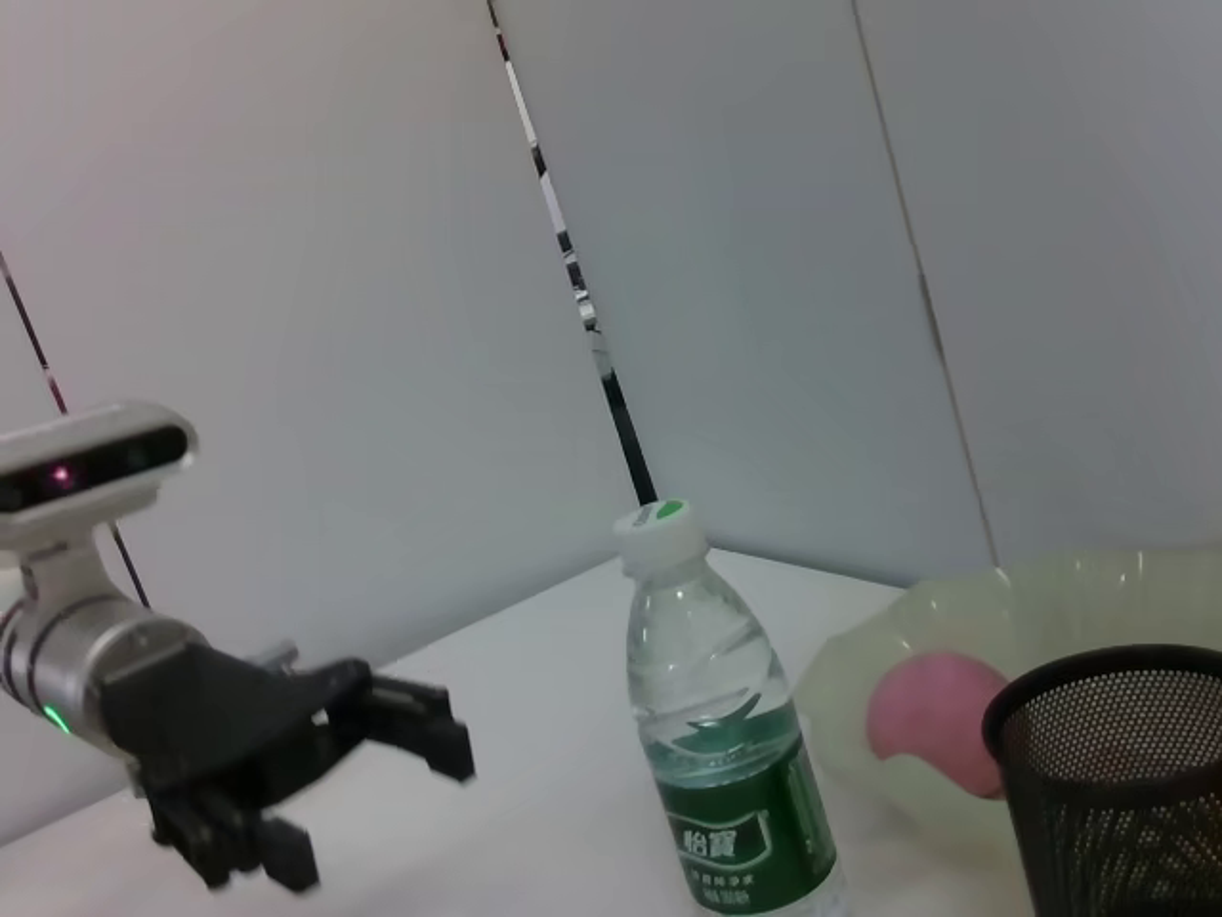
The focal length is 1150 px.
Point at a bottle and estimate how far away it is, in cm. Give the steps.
Location: (716, 767)
Endpoints: (640, 741), (792, 697)
Apparent span = sqrt((792 - 640)^2 + (741 - 697)^2) = 158 px
Actual span ≈ 5.8 cm
Depth = focal length * actual span / apparent span = 1150 * 5.8 / 158 = 42.2 cm
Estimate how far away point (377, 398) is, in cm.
92.3
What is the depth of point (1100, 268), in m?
0.54
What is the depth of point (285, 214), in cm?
88.1
